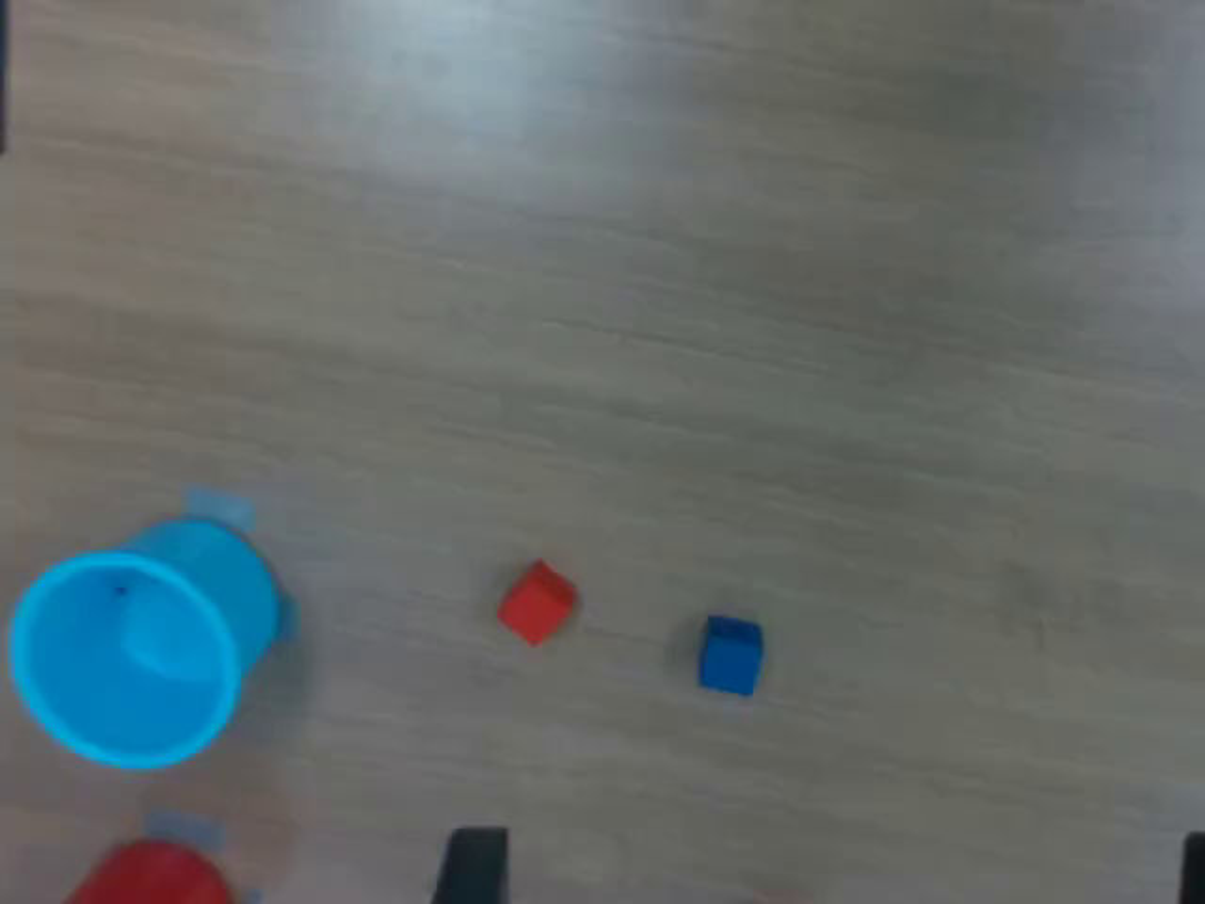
Operator: If I push the light blue cup seen at [136, 639] from its right side, will it move away from the centre or toward the centre of the photo?
Robot: away from the centre
Operator: Which side edge of the image, left or right, would the light blue cup seen at [136, 639] reach if pushed sideways along the longest route out?
Robot: right
